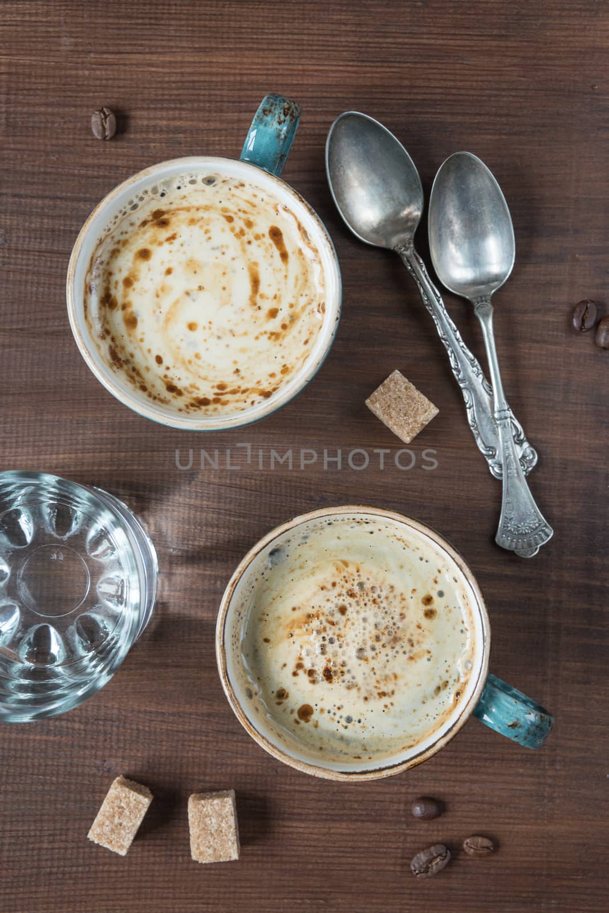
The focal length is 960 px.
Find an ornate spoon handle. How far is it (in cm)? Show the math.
Pixel: (515, 486)
Endpoints: (482, 298), (528, 557)
Size in the image = √((528 − 482)² + (557 − 298)²) = 263 px
True size ≈ 8.8 cm
Depth = focal length × true size ÷ size in the image = 960 × 8.8 ÷ 263 = 32.1 cm
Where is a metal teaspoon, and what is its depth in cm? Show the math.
Pixel: (476, 278)
Endpoints: (457, 153), (528, 555)
Size in the image = √((528 − 457)² + (555 − 153)²) = 408 px
True size ≈ 13.6 cm
Depth = focal length × true size ÷ size in the image = 960 × 13.6 ÷ 408 = 32.0 cm
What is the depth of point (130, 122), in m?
0.322
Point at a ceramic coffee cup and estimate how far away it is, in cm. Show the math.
Pixel: (347, 662)
Endpoints: (224, 593), (552, 722)
Size in the image = √((552 − 224)² + (722 − 593)²) = 352 px
True size ≈ 11.3 cm
Depth = focal length × true size ÷ size in the image = 960 × 11.3 ÷ 352 = 30.8 cm
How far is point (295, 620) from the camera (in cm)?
31.4
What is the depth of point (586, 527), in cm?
32.9
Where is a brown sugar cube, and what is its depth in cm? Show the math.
Pixel: (120, 815)
Endpoints: (106, 847), (135, 783)
Size in the image = √((135 − 106)² + (847 − 783)²) = 70 px
True size ≈ 2.4 cm
Depth = focal length × true size ÷ size in the image = 960 × 2.4 ÷ 70 = 32.9 cm
